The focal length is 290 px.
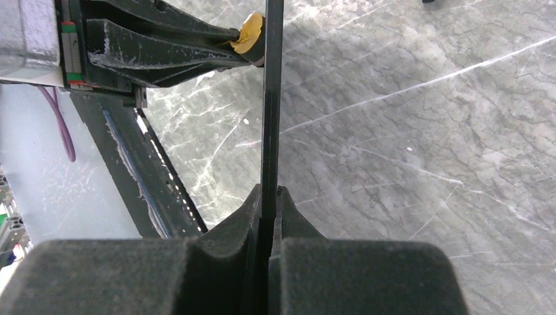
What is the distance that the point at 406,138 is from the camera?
23.9 centimetres

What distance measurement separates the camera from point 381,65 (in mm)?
244

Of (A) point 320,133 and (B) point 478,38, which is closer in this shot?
(B) point 478,38

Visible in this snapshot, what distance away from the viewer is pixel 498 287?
215 mm

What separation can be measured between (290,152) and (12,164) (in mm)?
744

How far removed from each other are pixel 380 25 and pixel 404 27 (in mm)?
19

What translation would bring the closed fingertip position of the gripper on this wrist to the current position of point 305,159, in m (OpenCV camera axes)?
(0.028, -0.015, 0.138)

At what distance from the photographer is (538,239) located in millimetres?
201

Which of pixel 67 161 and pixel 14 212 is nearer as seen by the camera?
pixel 67 161

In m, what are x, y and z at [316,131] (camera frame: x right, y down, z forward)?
(0.033, -0.024, 0.279)

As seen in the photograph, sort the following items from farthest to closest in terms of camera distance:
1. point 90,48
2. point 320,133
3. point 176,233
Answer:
point 176,233
point 320,133
point 90,48

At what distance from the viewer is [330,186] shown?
27.6cm

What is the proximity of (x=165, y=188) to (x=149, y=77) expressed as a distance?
0.227 metres

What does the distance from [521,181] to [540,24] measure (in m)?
0.108

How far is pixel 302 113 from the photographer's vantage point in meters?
0.284

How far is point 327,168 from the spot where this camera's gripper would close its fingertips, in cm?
13.6

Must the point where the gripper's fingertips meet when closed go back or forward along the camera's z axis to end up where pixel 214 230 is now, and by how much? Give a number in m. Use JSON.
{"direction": "back", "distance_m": 0.065}

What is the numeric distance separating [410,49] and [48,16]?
0.233 meters

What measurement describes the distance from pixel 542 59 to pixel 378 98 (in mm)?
110

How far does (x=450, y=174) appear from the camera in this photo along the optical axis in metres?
0.225

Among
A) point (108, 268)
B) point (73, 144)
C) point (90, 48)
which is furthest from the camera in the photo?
point (73, 144)

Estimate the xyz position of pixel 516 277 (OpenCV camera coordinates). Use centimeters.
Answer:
(17.4, 9.0, 20.9)

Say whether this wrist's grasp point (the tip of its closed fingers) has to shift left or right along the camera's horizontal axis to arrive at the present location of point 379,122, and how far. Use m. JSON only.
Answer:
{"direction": "right", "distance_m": 0.091}

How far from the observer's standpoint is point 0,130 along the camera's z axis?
0.686m

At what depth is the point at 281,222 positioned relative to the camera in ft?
0.302

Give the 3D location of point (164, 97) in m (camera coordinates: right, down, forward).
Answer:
(-0.160, -0.079, 0.384)
